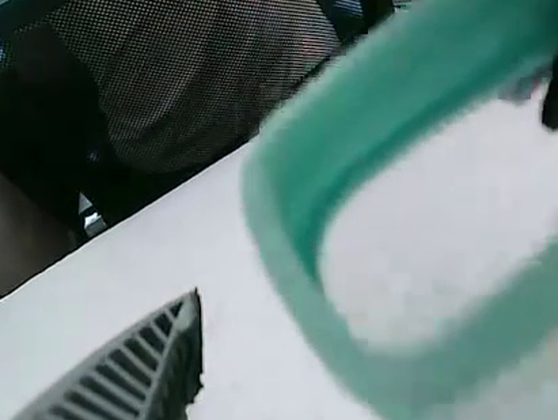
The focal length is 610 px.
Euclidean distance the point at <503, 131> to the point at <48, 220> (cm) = 128
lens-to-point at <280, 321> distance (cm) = 34
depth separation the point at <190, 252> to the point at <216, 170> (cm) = 7
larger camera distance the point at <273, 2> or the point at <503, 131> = point at <273, 2>
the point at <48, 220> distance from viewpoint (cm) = 145
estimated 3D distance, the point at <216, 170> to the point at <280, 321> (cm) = 19
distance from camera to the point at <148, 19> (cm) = 61
